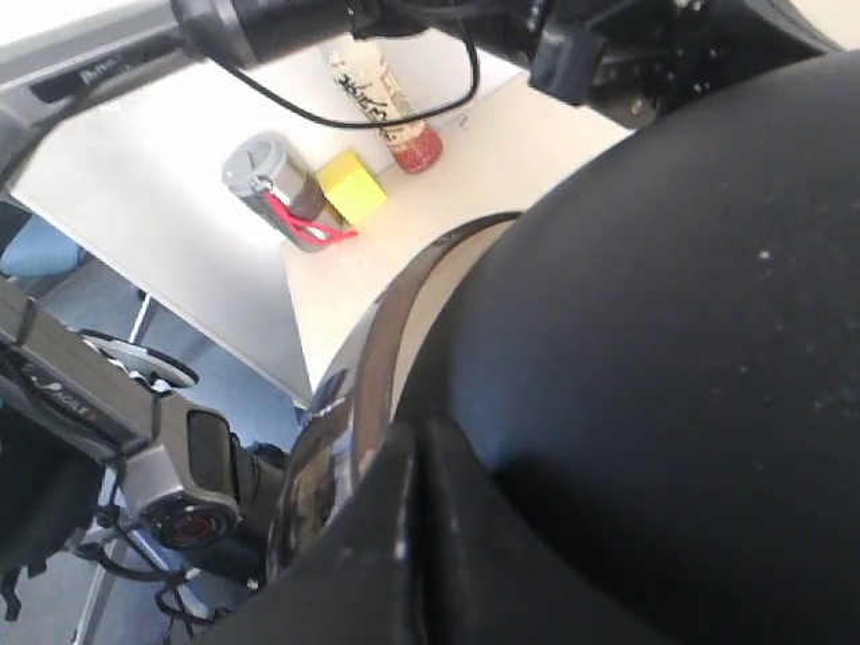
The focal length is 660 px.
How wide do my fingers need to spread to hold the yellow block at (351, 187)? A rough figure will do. 5 centimeters
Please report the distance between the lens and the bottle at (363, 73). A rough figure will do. 66 centimeters
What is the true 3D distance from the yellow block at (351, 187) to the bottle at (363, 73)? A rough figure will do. 13 centimeters
